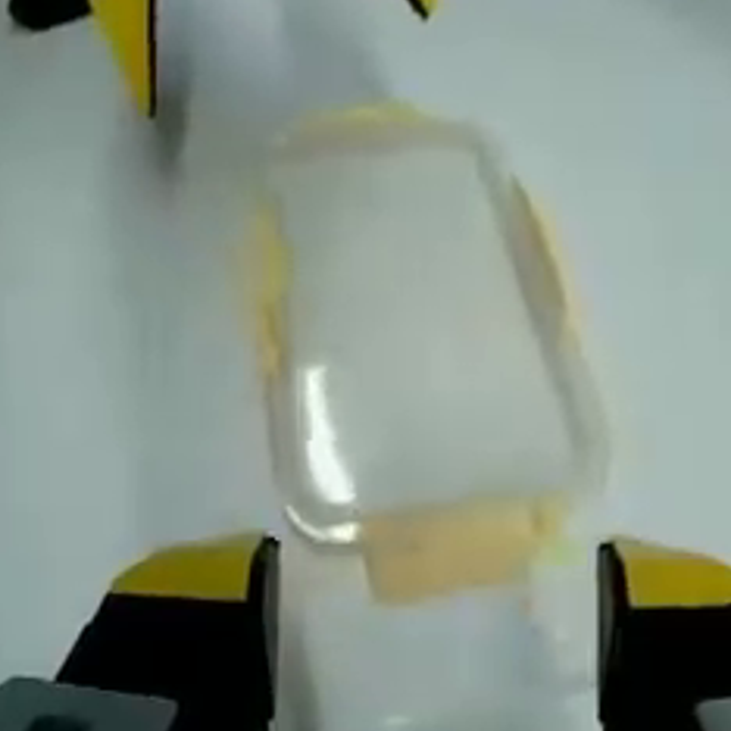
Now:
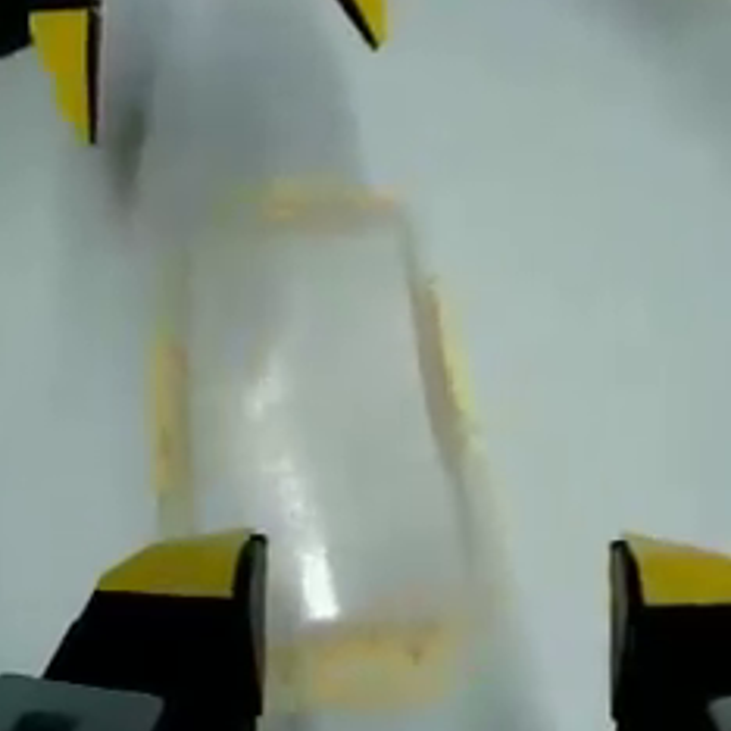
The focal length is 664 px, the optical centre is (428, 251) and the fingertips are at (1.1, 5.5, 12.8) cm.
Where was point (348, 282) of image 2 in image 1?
[433, 193]
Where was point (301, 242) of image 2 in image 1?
[382, 160]
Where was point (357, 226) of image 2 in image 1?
[436, 143]
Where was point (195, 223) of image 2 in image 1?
[264, 166]
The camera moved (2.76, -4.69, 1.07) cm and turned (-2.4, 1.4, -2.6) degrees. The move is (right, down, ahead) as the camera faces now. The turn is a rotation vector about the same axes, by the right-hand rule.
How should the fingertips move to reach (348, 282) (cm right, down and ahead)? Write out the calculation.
Match in image 1: (433, 193)
Lens distortion: small
With the camera's turn undone = (433, 193) rotated by (2.4, -1.4, 2.6) degrees = (420, 165)
Shift in y = 165 - 282 = -117 px
Pixels from centre = 165 - 251 = -86 px
Depth = (focal length · move down - pixels from centre · move ahead) / shift = (664 · (-4.69) - (-86) · 1.07) / (-117) = (-3114.16 - (-92.02)) / (-117) = -3022.14 / (-117) = 25.8 cm
Right of the camera = (x - centre x) · depth / focal length = (348 - 428) · 25.8 / 664 = -3.1 cm
Down from the camera = (y - centre y) · depth / focal length = (282 - 251) · 25.8 / 664 = 1.2 cm
From the fingertips = (right, down, depth) - fingertips = (-3.1, 1.2, 25.8) - (1.1, 5.5, 12.8) = (-4.2, -4.3, 13.0) cm
Is that point where the fingertips would close? no
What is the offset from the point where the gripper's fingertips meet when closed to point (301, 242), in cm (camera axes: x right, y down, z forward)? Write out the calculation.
Match in image 1: (382, 160)
Lens distortion: small
With the camera's turn undone = (382, 160) rotated by (2.4, -1.4, 2.6) degrees = (370, 129)
Shift in y = 129 - 242 = -113 px
Pixels from centre = 129 - 251 = -122 px
Depth = (focal length · move down - pixels from centre · move ahead) / shift = (664 · (-4.69) - (-122) · 1.07) / (-113) = (-3114.16 - (-130.54)) / (-113) = -2983.62 / (-113) = 26.4 cm
Right of the camera = (x - centre x) · depth / focal length = (301 - 428) · 26.4 / 664 = -5.0 cm
Down from the camera = (y - centre y) · depth / focal length = (242 - 251) · 26.4 / 664 = -0.4 cm
From the fingertips = (right, down, depth) - fingertips = (-5.0, -0.4, 26.4) - (1.1, 5.5, 12.8) = (-6.1, -5.9, 13.6) cm
Is that point where the fingertips would close? no
